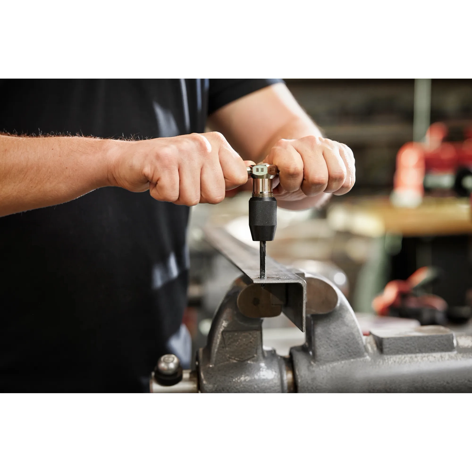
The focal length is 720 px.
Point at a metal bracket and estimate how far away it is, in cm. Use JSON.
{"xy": [274, 279], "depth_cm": 96.1}
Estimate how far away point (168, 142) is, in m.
1.004
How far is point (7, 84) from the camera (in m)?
1.354
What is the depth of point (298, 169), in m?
1.035
